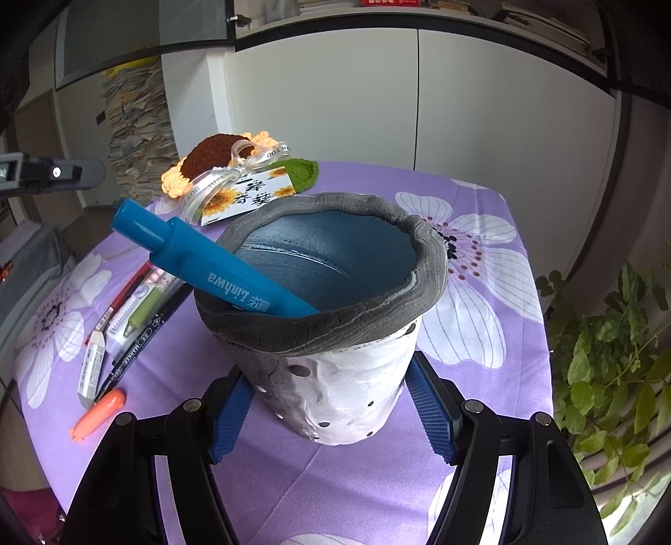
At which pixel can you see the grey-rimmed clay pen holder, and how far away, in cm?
(335,335), 4.9 cm

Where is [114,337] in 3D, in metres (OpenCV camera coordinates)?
(-0.174, 0.040, 0.148)

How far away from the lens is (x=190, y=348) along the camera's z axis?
0.160 m

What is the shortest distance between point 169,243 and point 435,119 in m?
0.618

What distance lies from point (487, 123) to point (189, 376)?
666 mm

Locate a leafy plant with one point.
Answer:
(607, 360)

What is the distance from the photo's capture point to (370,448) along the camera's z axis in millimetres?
112

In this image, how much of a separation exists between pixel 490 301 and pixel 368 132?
1.749ft

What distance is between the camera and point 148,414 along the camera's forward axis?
0.120m

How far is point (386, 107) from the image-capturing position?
48.3 cm

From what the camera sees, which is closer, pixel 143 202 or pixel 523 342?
pixel 523 342

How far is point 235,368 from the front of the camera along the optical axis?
0.312ft

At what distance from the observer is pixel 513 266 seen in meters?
0.204

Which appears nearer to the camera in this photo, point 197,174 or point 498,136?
point 197,174

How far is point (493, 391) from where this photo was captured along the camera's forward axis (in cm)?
12.6

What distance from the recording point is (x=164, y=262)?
0.043m

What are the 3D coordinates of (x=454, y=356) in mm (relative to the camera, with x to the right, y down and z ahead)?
(77, 44, 148)

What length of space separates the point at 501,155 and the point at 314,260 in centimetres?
60.4

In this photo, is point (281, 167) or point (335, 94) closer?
point (281, 167)
